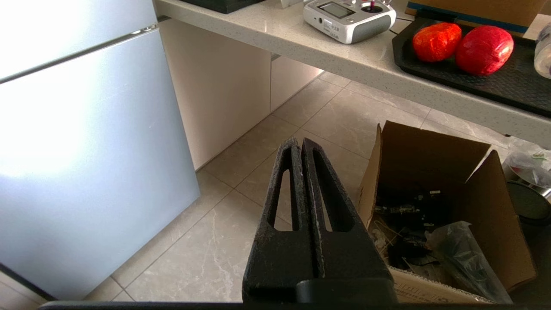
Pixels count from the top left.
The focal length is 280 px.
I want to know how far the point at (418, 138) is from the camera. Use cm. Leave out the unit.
113.0
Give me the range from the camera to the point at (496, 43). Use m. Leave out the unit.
0.463
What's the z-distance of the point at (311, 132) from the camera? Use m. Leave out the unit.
1.707
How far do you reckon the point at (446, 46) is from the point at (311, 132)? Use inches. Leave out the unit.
47.7
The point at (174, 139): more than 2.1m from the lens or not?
Nope.
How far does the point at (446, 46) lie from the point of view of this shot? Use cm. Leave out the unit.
50.1
